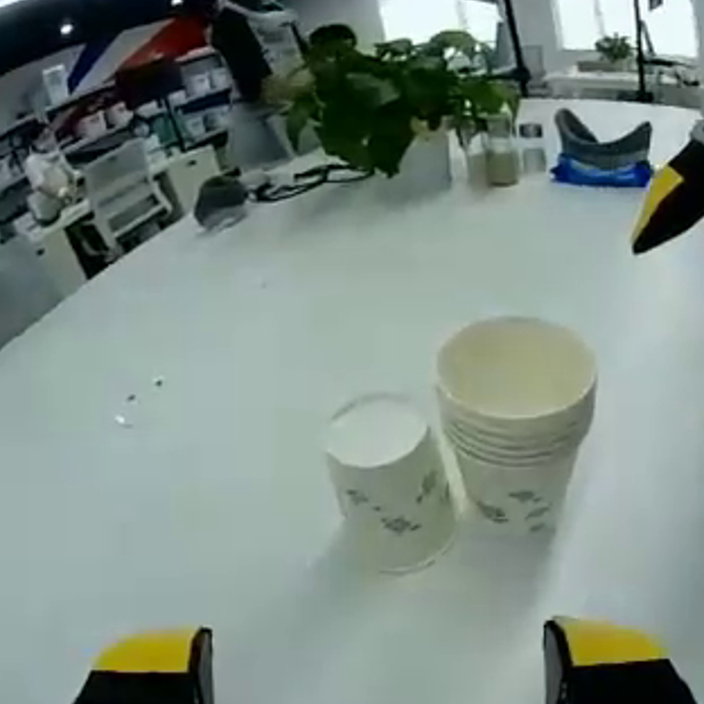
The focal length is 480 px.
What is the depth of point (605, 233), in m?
0.53
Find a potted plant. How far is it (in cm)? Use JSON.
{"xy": [396, 93], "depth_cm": 60.4}
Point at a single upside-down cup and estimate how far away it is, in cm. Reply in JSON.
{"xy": [391, 484], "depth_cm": 22.7}
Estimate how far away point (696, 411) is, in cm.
29.4
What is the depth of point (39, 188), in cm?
264.6
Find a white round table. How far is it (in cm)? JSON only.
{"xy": [204, 477], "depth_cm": 36.3}
